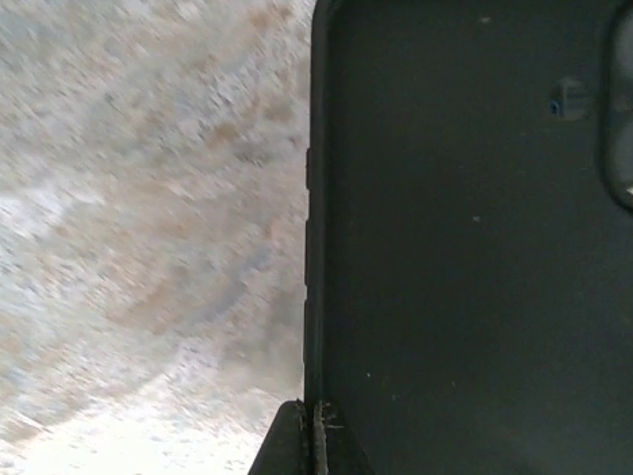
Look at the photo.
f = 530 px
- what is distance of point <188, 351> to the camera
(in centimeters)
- ~14.8 cm
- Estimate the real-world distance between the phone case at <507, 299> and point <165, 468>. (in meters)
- ~0.110 m
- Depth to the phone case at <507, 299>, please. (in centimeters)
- ~15.4 cm
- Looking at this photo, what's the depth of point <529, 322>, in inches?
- ~6.1 in
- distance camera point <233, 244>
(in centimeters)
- ~14.9 cm
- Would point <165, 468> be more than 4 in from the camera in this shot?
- yes
